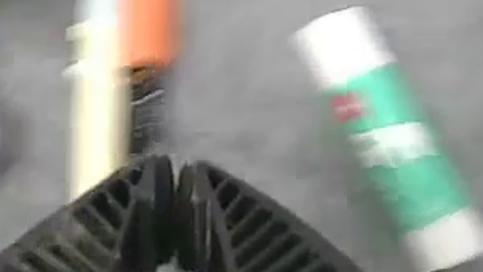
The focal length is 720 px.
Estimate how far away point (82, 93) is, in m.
0.231
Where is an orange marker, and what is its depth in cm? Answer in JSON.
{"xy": [149, 31], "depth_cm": 23.4}
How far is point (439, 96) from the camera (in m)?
0.244
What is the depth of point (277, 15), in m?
0.251
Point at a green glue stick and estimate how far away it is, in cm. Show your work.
Pixel: (355, 71)
Edges: (327, 15), (462, 262)
Span in the image = √((462 − 327)² + (262 − 15)²) = 281 px
Real span ≈ 8.8 cm
Depth = focal length × real span / span in the image = 720 × 8.8 / 281 = 22.5 cm
